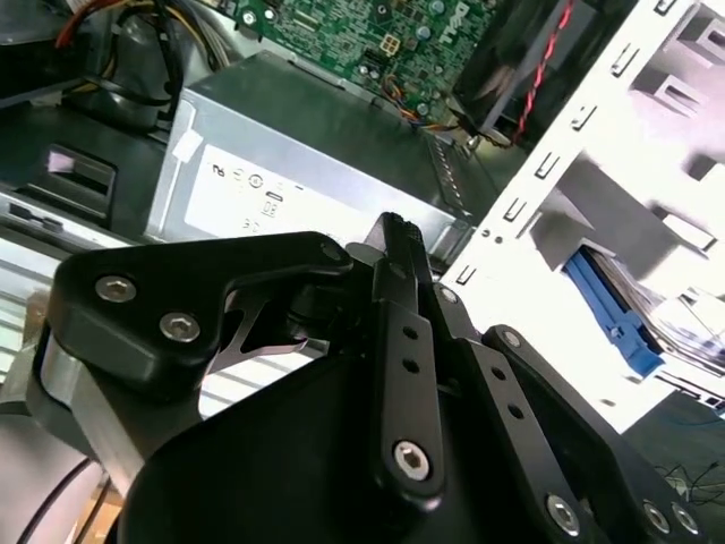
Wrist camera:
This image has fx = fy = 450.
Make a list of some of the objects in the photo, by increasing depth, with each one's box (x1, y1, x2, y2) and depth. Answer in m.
silver power supply unit: [146, 52, 497, 263]; 0.195 m
blue drive bracket: [563, 250, 664, 377]; 0.277 m
black cable: [86, 6, 171, 105]; 0.280 m
green circuit board: [201, 0, 497, 122]; 0.296 m
black cable: [153, 0, 184, 119]; 0.302 m
black cable: [84, 75, 172, 107]; 0.314 m
black cable: [17, 458, 93, 544]; 0.362 m

